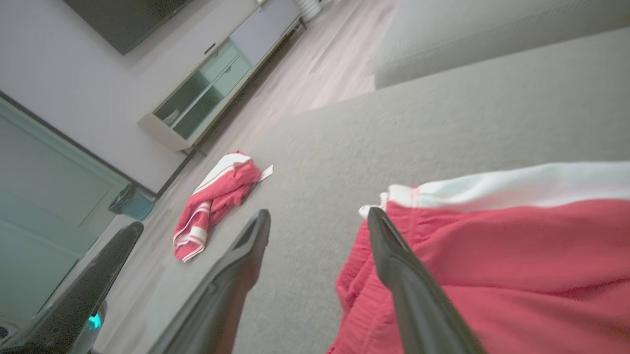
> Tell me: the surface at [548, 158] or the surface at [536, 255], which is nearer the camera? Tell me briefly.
The surface at [536, 255] is nearer the lens.
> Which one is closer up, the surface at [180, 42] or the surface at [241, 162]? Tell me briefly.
It looks like the surface at [241, 162] is nearer.
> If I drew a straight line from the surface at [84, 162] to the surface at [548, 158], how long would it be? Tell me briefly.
My estimate is 113.1 inches.
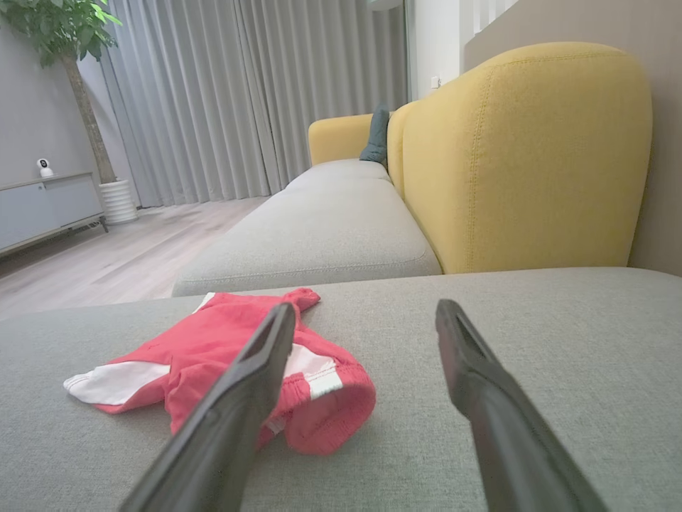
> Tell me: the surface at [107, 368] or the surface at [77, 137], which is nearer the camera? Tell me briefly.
The surface at [107, 368] is nearer the lens.
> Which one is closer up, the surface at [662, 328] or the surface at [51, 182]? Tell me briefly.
It looks like the surface at [662, 328] is nearer.
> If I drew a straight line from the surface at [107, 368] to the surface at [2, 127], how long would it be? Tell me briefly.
My estimate is 130.9 inches.
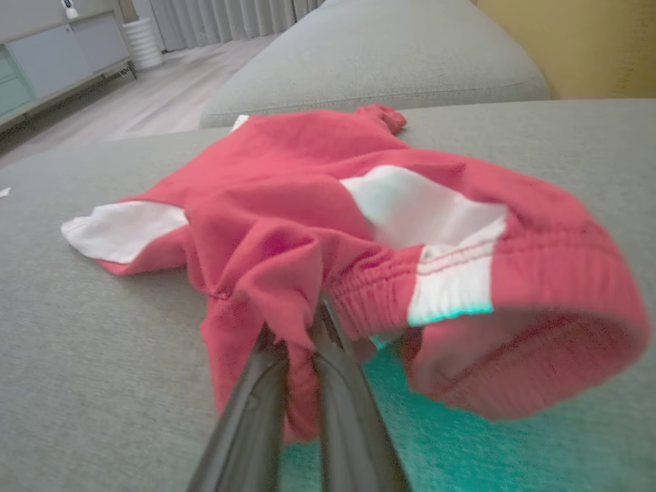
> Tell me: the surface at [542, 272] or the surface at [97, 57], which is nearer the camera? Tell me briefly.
The surface at [542, 272] is nearer the lens.
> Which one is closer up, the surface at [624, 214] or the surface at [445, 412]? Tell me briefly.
It looks like the surface at [445, 412] is nearer.
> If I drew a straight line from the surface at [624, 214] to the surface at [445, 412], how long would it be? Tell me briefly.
My estimate is 5.3 inches.
